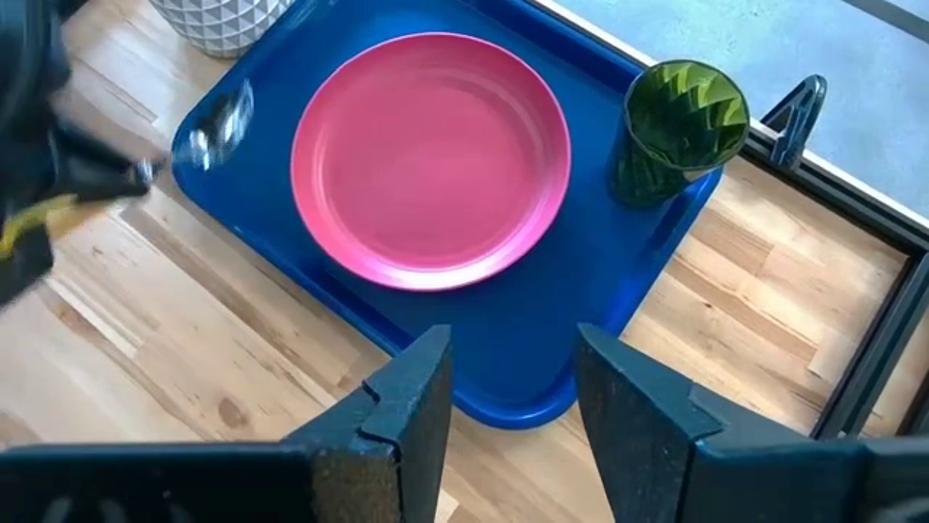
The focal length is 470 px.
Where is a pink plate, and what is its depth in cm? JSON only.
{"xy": [430, 160], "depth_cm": 45.3}
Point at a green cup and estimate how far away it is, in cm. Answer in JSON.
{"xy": [682, 138], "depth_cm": 40.8}
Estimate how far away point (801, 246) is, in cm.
43.2
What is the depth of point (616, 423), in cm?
8.2
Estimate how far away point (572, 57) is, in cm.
47.6
